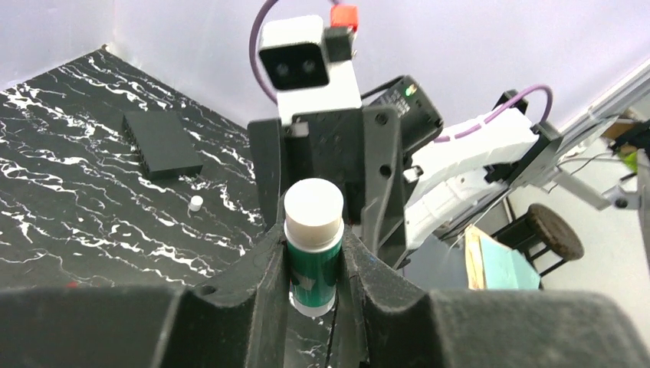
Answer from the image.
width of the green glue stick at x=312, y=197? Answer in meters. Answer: 0.016 meters
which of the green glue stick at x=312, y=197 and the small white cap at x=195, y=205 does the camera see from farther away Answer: the small white cap
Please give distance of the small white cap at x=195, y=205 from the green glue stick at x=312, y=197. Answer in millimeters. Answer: 551 millimeters
